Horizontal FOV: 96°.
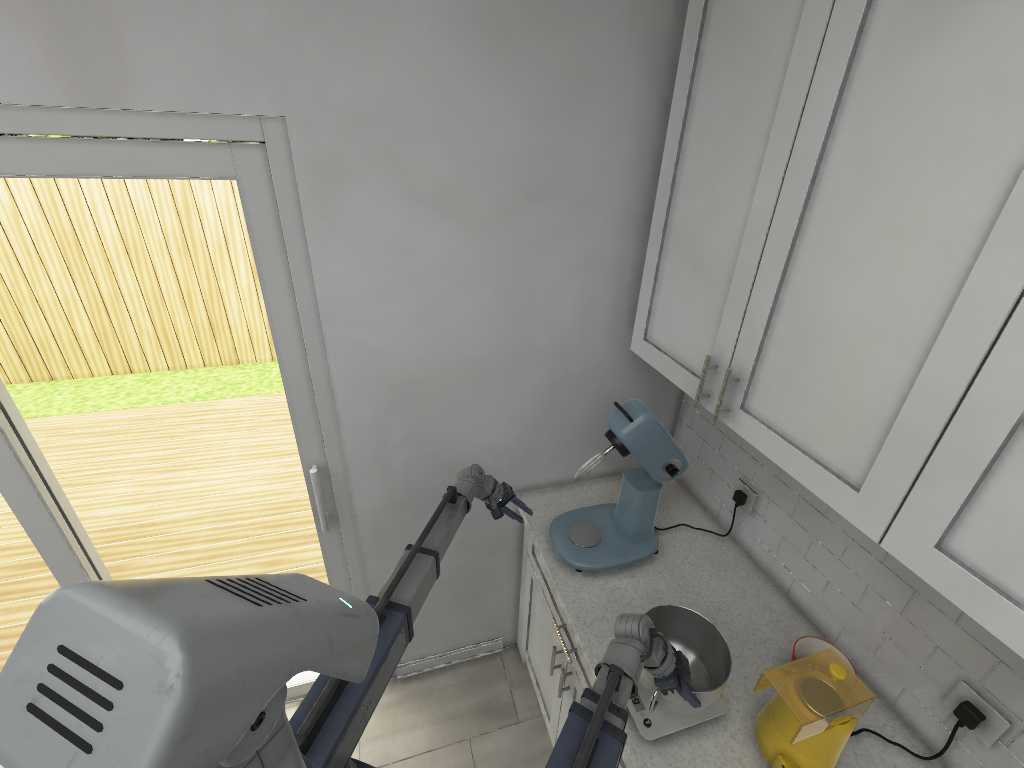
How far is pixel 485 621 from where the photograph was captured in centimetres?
197.6

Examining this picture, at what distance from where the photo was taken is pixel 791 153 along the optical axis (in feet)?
2.656

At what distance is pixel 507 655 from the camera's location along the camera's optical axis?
6.778 feet

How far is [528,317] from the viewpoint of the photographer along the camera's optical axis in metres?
1.362

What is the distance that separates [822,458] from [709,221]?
551 mm

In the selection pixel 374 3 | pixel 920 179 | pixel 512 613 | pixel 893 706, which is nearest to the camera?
pixel 920 179

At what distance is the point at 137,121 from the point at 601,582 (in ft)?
5.120

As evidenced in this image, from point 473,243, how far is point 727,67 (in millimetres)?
668

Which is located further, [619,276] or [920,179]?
[619,276]

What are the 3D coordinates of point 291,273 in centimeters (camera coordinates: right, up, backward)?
(-54.2, 27.2, -112.6)

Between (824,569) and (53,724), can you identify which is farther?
(824,569)

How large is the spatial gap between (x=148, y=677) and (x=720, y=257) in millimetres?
1095

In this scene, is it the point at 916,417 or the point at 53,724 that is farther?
the point at 916,417

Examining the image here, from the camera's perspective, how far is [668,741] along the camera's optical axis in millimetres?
993

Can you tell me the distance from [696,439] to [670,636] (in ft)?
2.365

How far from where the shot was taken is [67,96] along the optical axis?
0.868 metres

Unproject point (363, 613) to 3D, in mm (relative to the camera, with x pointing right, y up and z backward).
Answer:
(-108, -167, -333)

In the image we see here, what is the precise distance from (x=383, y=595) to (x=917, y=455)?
2.893ft

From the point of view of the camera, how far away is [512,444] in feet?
5.144

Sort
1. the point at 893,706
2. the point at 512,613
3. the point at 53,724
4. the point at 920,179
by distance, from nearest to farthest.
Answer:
the point at 53,724 → the point at 920,179 → the point at 893,706 → the point at 512,613

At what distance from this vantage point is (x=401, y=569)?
879mm

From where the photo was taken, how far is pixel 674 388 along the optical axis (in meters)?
1.664

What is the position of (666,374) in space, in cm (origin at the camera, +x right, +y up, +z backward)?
(41.5, 2.5, -123.0)
